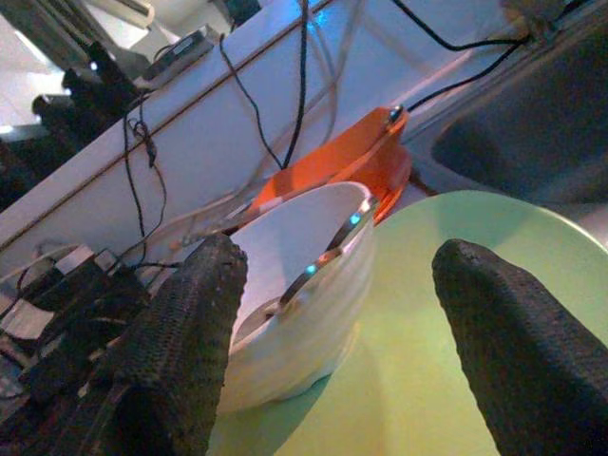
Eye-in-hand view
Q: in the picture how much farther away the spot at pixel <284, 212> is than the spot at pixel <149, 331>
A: 207 mm
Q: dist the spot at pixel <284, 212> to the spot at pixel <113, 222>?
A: 433 mm
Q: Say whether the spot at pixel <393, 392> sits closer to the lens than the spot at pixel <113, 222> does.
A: Yep
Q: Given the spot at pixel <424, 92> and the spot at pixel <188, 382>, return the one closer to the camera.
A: The spot at pixel <188, 382>
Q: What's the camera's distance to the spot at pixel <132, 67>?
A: 593 mm
